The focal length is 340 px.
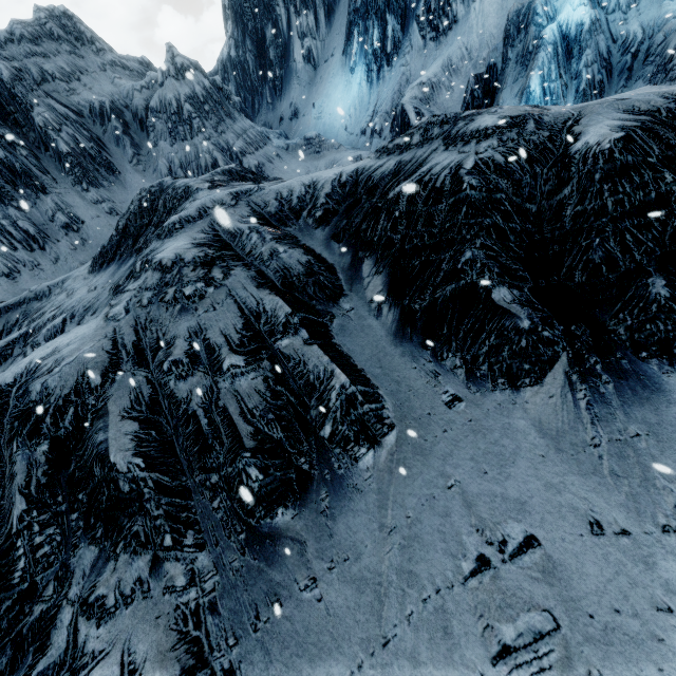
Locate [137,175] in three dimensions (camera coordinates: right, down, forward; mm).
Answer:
(-9197, -7450, 15531)

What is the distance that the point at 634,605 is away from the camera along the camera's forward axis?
1979 millimetres

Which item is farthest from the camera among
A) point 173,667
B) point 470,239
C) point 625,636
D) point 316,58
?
point 316,58

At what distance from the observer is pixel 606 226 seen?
3191 millimetres

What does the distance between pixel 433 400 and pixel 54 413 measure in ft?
13.0

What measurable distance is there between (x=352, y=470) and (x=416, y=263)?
246cm

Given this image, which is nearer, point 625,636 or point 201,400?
point 625,636

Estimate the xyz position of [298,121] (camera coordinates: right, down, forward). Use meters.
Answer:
(-2.73, -14.91, 23.33)

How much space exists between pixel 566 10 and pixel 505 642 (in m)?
13.7

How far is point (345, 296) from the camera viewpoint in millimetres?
4324

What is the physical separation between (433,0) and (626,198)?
18569 millimetres

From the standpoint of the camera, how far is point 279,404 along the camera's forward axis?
10.9ft

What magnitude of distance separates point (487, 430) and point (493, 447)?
156 mm

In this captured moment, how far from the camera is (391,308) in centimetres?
398

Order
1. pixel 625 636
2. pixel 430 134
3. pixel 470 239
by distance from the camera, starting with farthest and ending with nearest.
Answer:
pixel 430 134
pixel 470 239
pixel 625 636

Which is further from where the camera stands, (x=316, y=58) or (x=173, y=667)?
(x=316, y=58)

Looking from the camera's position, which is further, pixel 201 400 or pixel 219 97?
pixel 219 97

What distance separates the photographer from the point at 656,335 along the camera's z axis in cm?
285

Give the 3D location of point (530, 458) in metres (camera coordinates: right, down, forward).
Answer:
(1.52, 0.95, 2.67)

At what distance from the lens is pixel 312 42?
23.1 m

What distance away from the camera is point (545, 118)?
3982 mm

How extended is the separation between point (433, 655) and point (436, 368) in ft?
7.07

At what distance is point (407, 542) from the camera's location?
2.49m
